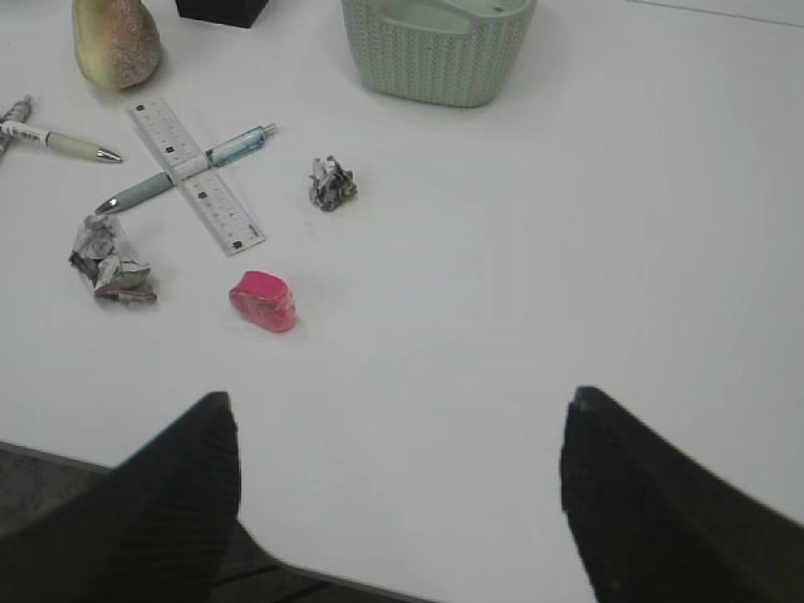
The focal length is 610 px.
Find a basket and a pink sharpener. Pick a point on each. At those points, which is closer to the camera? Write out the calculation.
Basket: pixel (434, 49), depth ≈ 47.4 cm
Pink sharpener: pixel (261, 299), depth ≈ 36.1 cm
Compare the depths: 36.1 < 47.4
Closer: pink sharpener
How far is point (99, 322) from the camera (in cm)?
38.8
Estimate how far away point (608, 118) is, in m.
0.527
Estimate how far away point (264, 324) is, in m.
0.383
